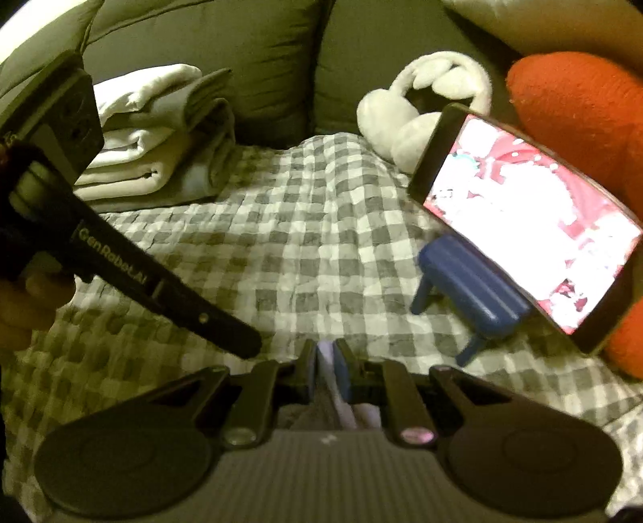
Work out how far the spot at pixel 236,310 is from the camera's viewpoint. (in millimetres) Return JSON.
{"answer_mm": 206}
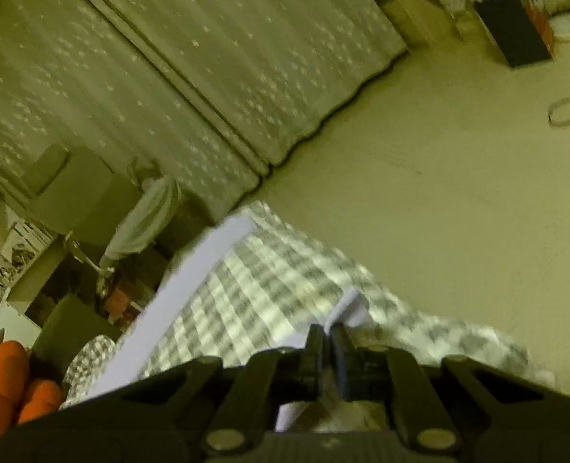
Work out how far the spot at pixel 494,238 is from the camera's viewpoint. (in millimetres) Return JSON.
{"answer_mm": 670}
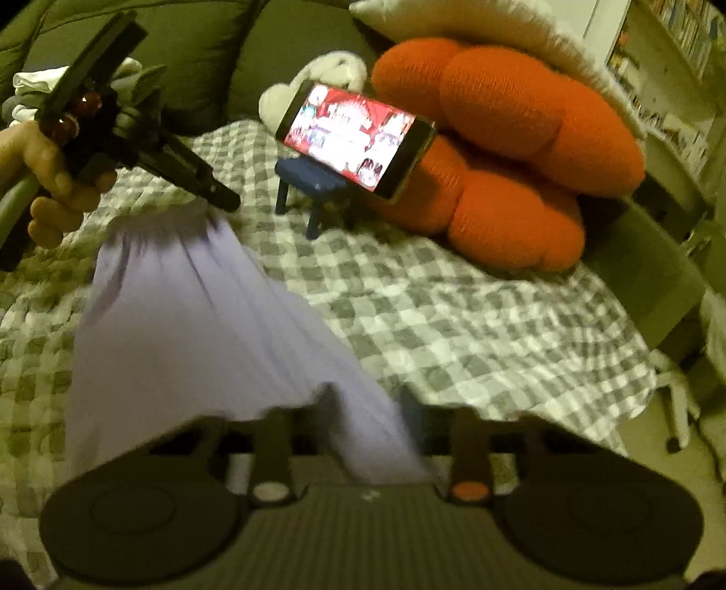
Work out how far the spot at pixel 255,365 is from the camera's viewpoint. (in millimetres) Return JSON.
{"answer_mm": 160}
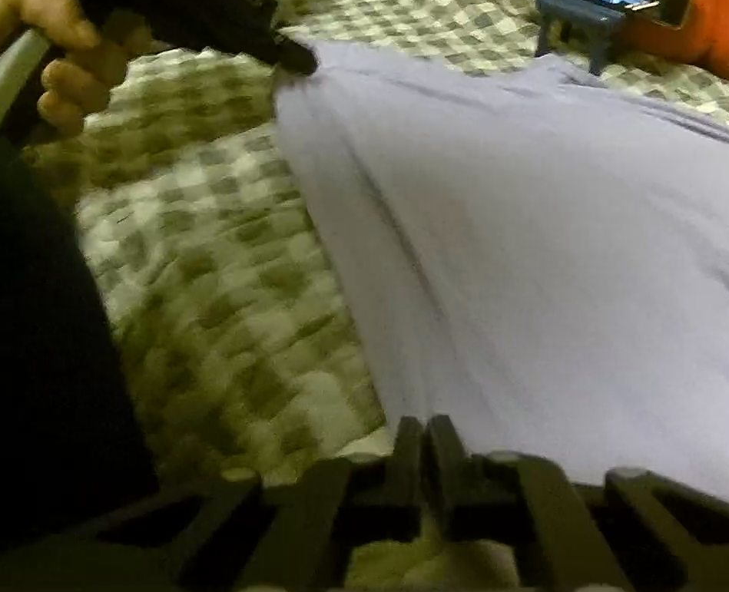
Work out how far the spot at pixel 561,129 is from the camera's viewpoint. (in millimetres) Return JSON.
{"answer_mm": 317}
